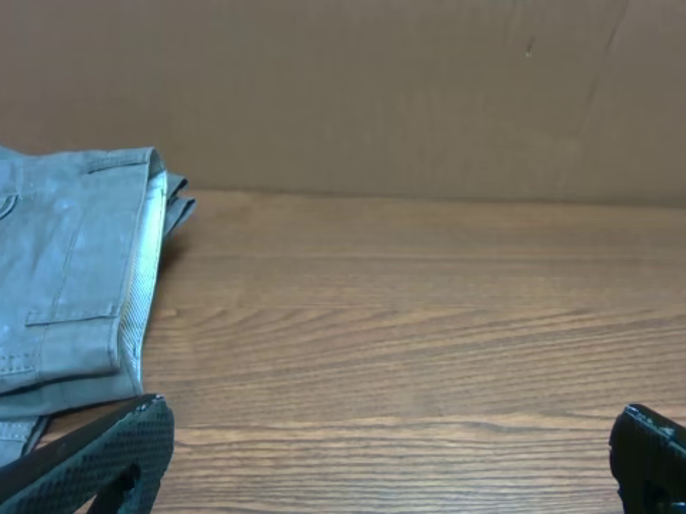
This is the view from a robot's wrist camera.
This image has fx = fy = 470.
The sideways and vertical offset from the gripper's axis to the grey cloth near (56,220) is 0.24 m left and 0.05 m down.
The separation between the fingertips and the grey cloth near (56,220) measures 0.34 m.
